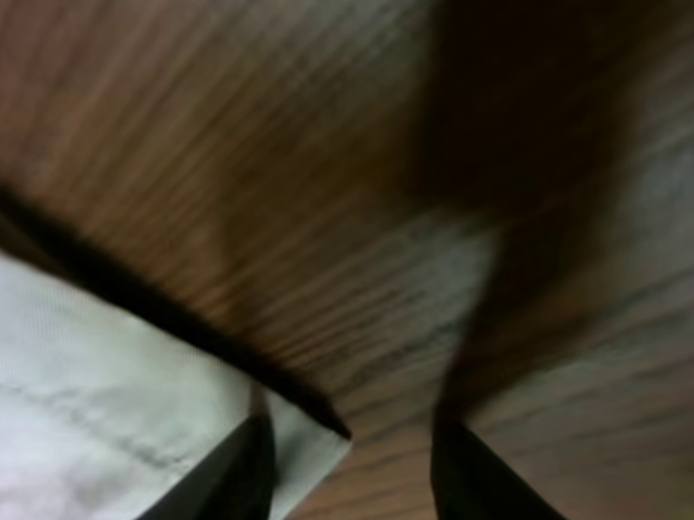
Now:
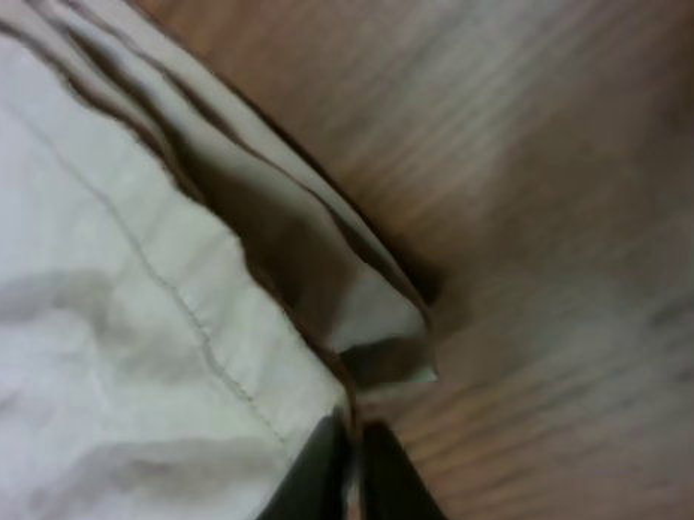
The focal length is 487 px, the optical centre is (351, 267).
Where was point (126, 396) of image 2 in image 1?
out of view
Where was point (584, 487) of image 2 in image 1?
[623, 480]
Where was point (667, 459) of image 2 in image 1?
out of view
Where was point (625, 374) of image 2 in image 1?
out of view
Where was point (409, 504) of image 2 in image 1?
on the gripper
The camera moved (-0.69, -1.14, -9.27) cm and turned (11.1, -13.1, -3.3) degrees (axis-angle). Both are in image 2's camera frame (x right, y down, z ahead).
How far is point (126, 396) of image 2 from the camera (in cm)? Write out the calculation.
Match in image 1: out of view, so can't triangulate
Depth by eye ~ 19.5 cm
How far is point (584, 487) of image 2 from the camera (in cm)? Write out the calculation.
Match in image 1: (623, 480)
Lens distortion: small
With the camera's turn undone = (623, 480) rotated by (-11.1, 13.1, 3.3) degrees = (826, 688)
Disparity in x = 826 - 584 = 242 px
Pixels from centre = 826 - 351 = 475 px
Depth = (focal length * move right - pixels from centre * move ahead) / disparity = (487 * (-0.69) - 475 * (-9.27)) / 242 = (-336.03 - (-4403.25)) / 242 = 4067.22 / 242 = 16.8 cm
